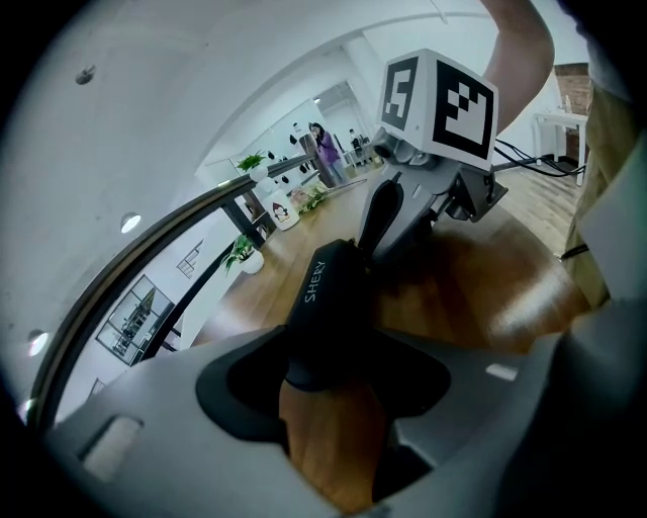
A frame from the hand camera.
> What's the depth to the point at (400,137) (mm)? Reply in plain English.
Approximately 83mm.
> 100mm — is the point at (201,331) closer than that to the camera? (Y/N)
N
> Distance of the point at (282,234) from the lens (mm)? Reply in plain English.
Looks like 502mm.
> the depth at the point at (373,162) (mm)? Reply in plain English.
Close to 3946mm.
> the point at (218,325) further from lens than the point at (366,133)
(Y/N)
N
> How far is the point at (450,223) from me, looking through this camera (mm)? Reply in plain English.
About 177mm.
